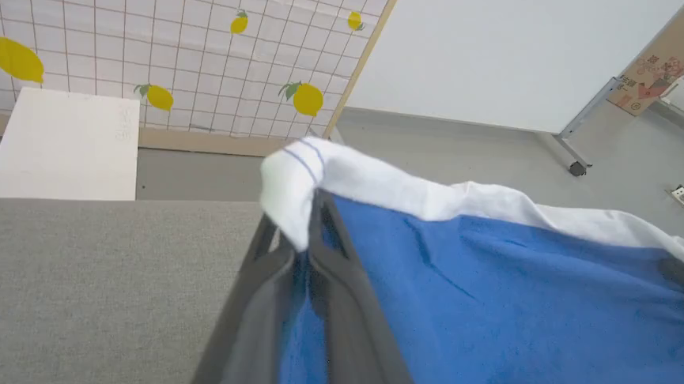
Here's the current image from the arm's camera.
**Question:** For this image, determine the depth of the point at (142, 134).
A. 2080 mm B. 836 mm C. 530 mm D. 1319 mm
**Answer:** B

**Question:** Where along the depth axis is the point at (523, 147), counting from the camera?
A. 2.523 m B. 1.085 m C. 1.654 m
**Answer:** C

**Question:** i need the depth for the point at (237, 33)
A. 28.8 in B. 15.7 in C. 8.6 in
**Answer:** A

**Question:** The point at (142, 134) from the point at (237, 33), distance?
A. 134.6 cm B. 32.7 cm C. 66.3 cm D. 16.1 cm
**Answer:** B

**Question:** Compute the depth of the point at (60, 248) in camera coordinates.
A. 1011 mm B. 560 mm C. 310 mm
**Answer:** C

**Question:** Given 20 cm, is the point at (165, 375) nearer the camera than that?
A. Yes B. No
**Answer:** B

